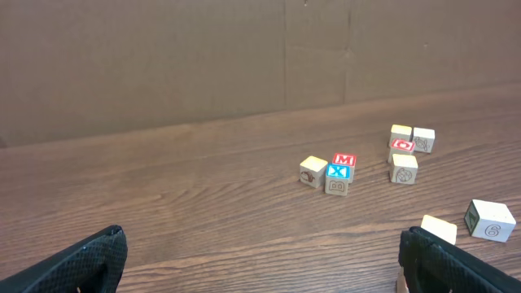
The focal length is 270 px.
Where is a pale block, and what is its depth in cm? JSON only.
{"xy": [489, 219], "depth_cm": 27.2}
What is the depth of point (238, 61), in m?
0.577
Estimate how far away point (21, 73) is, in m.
0.540
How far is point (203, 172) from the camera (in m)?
0.432
